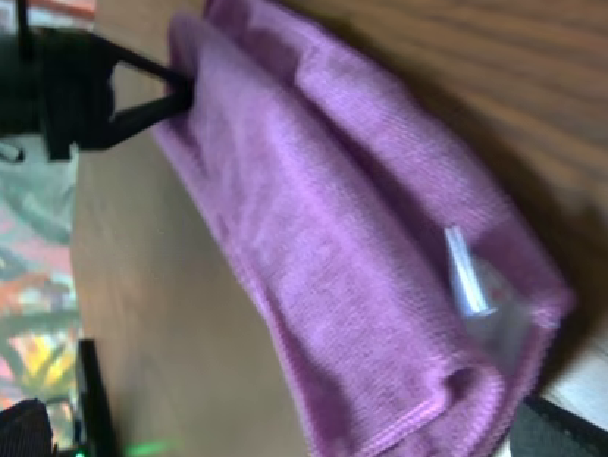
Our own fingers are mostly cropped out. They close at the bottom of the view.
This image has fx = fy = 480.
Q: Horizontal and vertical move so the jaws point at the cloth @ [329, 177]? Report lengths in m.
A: right: 0.020 metres; up: 0.026 metres
